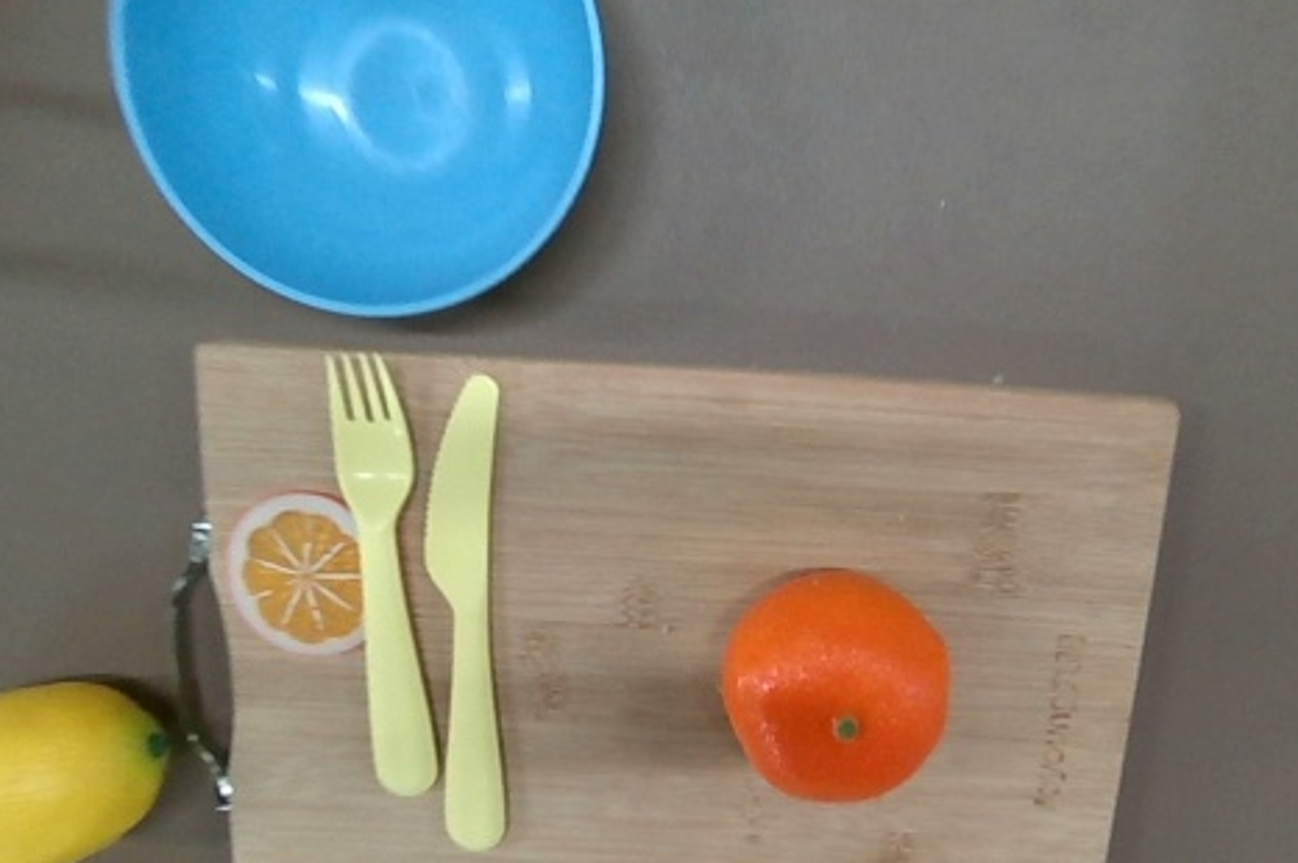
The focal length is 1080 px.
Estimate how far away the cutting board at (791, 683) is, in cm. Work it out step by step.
Physical size ≈ 32.4 cm
Edge pixels: (229, 650), (1130, 703)
Size in the image = √((1130 − 229)² + (703 − 650)²) = 903 px
Distance = focal length × physical size / size in the image = 1080 × 32.4 / 903 = 38.8 cm
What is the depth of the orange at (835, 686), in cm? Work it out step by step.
Physical size ≈ 7.4 cm
Edge pixels: (835, 569), (835, 800)
Size in the image = 800 − 569 = 231 px
Distance = focal length × physical size / size in the image = 1080 × 7.4 / 231 = 34.6 cm
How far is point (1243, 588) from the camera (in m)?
0.395
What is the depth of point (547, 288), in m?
0.365
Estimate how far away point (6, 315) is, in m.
0.365
